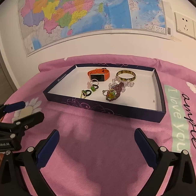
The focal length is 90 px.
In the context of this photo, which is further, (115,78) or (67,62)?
(67,62)

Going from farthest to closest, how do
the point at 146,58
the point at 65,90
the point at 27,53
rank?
the point at 27,53 > the point at 146,58 > the point at 65,90

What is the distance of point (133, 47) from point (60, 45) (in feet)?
1.19

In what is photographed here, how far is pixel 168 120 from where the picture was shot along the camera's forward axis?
0.14m

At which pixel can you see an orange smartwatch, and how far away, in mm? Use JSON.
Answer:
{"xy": [99, 74], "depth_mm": 258}

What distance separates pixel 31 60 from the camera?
57.3 centimetres

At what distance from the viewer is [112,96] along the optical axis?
0.20 meters

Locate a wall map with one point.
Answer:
[90,16]

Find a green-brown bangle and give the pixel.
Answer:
(126,75)

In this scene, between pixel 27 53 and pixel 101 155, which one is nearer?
pixel 101 155

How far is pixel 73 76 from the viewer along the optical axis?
0.33m

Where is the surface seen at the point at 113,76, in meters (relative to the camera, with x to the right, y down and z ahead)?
(0.047, -0.066, 0.281)

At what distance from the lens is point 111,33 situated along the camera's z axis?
29.9cm

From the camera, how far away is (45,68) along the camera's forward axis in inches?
20.14

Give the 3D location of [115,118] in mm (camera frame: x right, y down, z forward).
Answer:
(32, 39, 168)

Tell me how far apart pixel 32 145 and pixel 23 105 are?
99 mm

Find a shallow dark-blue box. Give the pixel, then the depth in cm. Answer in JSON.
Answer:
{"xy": [111, 110], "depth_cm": 16.9}

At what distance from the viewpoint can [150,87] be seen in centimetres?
22.2

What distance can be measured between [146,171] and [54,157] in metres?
0.15

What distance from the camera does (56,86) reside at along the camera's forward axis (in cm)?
27.4

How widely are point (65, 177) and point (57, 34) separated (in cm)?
55.5

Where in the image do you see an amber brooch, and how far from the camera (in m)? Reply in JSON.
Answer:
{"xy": [112, 95], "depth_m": 0.200}
